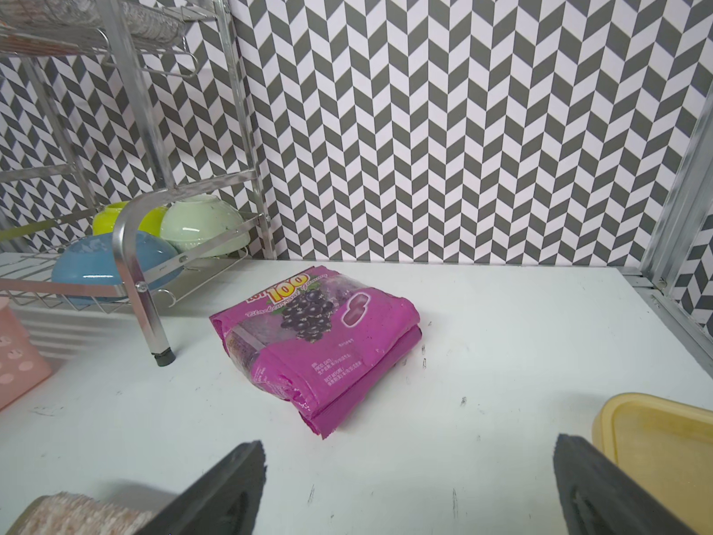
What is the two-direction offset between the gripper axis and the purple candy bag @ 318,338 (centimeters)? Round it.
6 cm to the left, then 7 cm down
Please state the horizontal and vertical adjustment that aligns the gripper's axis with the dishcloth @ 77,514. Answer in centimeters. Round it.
18 cm to the left, then 10 cm down
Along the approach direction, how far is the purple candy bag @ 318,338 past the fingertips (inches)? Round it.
6 in
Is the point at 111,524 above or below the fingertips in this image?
below
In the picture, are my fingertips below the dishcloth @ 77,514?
no
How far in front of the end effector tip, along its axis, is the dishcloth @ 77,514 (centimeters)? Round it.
3 cm
